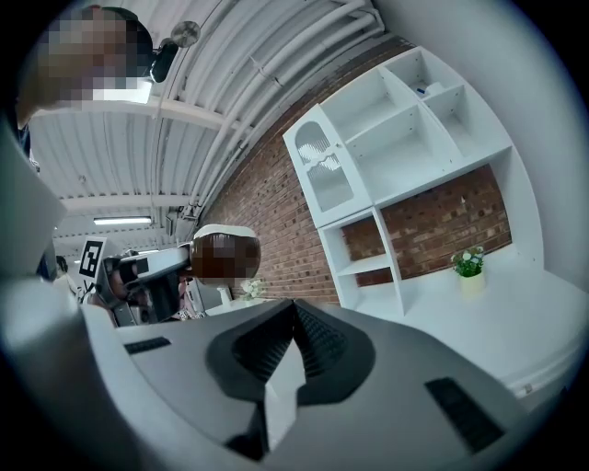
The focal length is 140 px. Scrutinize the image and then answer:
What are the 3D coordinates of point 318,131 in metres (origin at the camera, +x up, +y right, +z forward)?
(0.548, 0.127, 0.648)

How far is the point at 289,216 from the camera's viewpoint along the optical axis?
1.260 m

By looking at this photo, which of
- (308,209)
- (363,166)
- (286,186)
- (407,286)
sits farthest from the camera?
(286,186)

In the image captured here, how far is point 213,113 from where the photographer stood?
3.896 ft

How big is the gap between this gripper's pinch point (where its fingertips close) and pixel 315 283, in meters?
1.112

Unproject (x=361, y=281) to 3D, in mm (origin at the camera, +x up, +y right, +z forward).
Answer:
(-339, 448, 863)

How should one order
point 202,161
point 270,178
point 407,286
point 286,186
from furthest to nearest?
point 202,161, point 270,178, point 286,186, point 407,286

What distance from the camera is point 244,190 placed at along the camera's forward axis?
1.719 m

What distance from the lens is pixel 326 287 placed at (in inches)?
42.09

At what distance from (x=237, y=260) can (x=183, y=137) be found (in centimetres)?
222.2

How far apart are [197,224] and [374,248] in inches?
155.33

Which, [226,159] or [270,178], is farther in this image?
[226,159]

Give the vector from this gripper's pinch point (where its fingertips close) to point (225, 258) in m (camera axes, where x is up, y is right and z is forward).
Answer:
(0.021, -0.077, 0.050)

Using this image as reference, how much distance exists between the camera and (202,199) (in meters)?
2.174

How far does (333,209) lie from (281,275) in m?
0.989

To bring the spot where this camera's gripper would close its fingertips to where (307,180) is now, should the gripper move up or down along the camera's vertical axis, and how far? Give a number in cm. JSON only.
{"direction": "up", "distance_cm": 33.2}

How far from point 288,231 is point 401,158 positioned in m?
1.020

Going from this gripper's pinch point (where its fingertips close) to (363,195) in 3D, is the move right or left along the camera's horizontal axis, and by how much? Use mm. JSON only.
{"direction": "right", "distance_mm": 294}

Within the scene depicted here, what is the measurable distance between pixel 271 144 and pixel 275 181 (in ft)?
1.444

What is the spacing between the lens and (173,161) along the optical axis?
1589 millimetres

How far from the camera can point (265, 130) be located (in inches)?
54.11

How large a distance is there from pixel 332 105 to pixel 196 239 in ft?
3.108

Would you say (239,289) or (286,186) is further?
(239,289)

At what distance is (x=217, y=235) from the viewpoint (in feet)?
0.511

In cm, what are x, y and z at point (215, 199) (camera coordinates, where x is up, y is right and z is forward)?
(63.5, -152.1, 240.5)

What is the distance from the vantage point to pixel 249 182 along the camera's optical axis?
5.335 feet

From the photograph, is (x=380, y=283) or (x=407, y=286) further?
(x=380, y=283)
